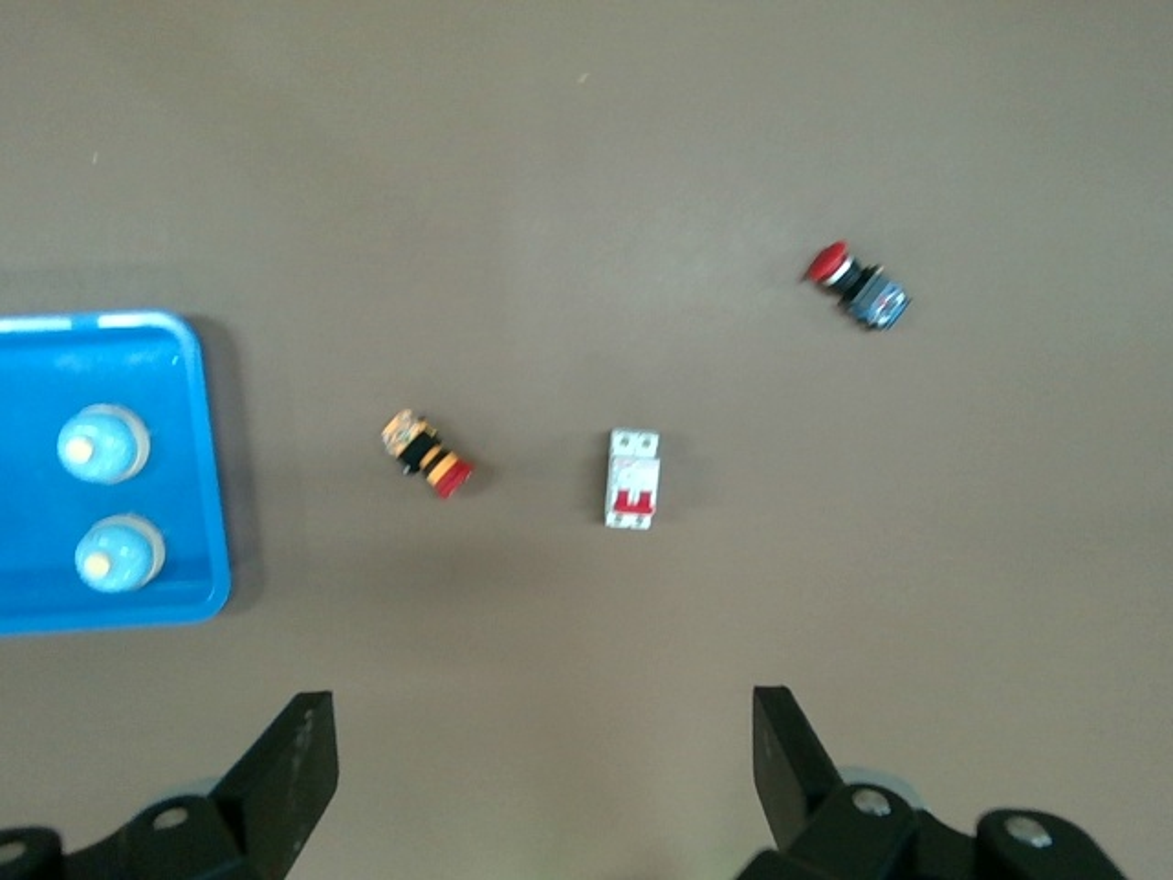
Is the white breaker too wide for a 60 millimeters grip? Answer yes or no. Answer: No.
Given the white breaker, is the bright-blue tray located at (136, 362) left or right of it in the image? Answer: left
